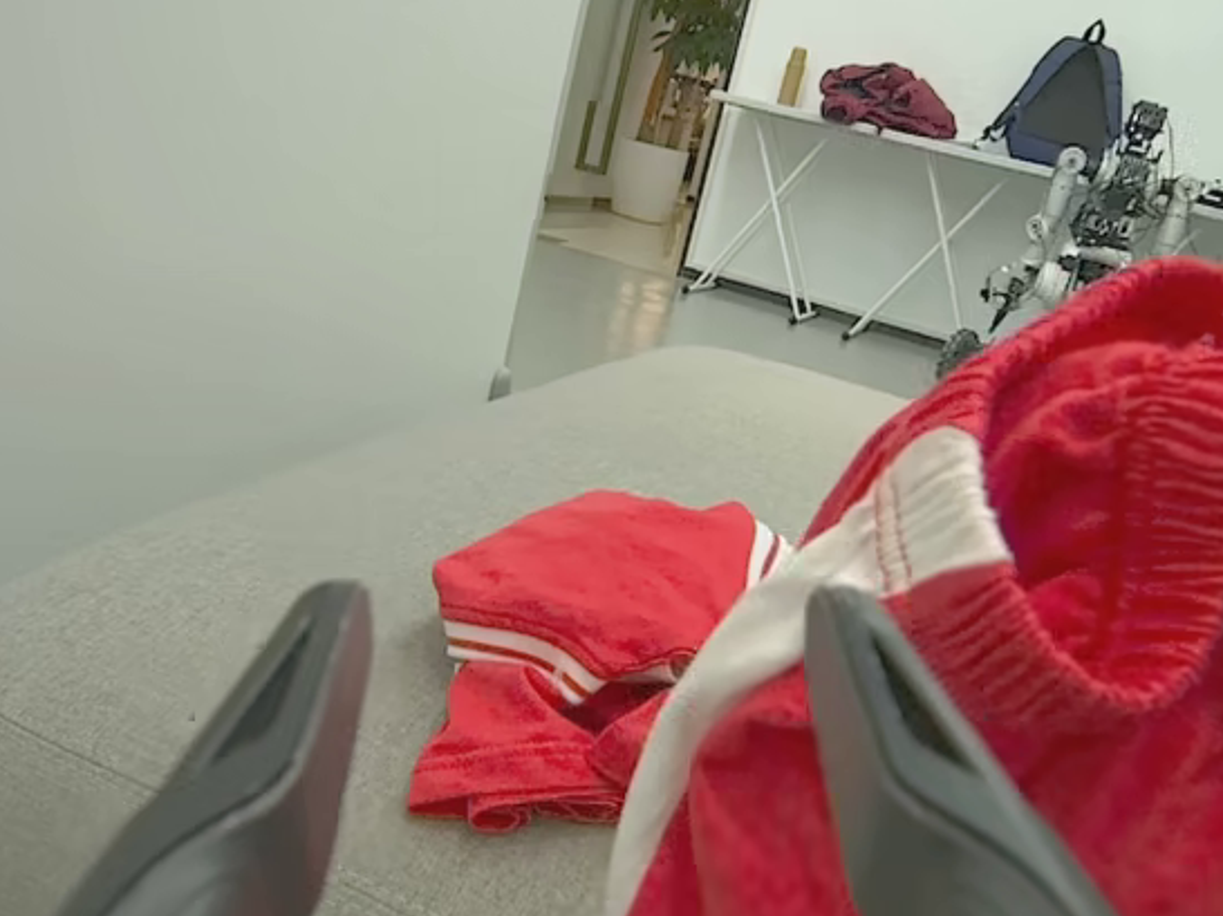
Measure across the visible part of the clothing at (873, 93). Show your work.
True span ≈ 44.2 cm
Edge pixels: (820, 85), (946, 106)
Apparent span = √((946 − 820)² + (106 − 85)²) = 128 px
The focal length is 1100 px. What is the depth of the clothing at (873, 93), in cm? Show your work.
Depth = focal length × true span / apparent span = 1100 × 44.2 / 128 = 379.8 cm
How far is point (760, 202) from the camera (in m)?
4.30
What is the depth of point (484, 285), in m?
1.35
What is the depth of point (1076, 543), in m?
0.15
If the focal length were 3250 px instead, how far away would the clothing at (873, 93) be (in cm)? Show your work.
Depth = focal length × true span / apparent span = 3250 × 44.2 / 128 = 1122.3 cm
